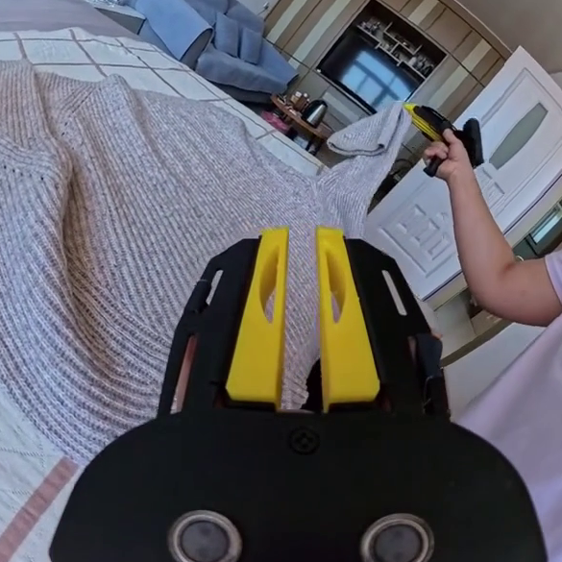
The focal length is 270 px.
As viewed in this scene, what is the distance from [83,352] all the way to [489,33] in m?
4.69

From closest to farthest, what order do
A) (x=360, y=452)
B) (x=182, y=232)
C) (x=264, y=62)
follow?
(x=360, y=452) → (x=182, y=232) → (x=264, y=62)

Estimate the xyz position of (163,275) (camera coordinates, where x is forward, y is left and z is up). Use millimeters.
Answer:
(243, 110, 3)

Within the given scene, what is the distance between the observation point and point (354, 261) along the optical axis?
0.332ft

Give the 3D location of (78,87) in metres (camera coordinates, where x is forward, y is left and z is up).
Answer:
(0.315, 0.369, 0.319)

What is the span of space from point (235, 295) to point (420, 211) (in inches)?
90.32

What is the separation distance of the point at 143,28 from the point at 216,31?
868 millimetres

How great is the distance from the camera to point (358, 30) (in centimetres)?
260.0

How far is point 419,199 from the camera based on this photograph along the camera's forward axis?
194.9 centimetres

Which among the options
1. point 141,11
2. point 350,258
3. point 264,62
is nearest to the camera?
point 350,258

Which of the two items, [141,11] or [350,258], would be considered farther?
[141,11]

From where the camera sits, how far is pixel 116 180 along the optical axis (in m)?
0.27

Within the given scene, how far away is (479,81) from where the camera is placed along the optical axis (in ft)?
7.55

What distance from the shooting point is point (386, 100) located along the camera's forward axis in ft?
9.65

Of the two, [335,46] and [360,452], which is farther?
[335,46]

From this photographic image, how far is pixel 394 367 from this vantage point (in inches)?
2.73

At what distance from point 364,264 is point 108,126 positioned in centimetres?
40.7

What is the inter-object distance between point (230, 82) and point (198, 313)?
2607mm

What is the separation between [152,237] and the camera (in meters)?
0.25

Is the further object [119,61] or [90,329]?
[119,61]

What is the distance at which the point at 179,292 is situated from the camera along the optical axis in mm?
246

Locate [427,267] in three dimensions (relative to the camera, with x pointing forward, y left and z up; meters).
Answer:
(2.175, -1.293, 0.084)

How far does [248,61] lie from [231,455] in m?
3.56
